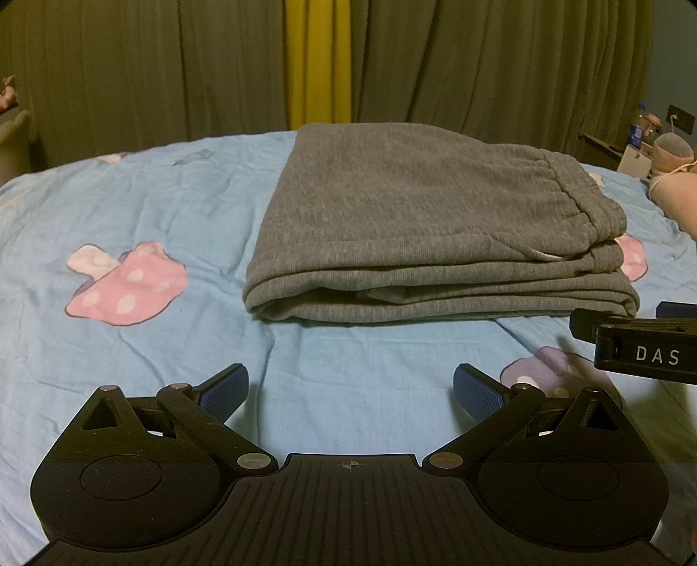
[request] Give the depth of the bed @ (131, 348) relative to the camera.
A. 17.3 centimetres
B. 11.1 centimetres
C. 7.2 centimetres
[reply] A
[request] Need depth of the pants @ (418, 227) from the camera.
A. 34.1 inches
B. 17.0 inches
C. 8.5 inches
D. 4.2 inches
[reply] C
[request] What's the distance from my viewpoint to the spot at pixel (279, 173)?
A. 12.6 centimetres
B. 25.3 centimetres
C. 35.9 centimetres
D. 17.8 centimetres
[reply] C
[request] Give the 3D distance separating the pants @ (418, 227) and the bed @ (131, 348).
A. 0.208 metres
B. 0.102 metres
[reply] A
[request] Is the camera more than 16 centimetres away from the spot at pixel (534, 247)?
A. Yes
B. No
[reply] A
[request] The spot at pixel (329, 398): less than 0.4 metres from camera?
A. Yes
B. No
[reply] A
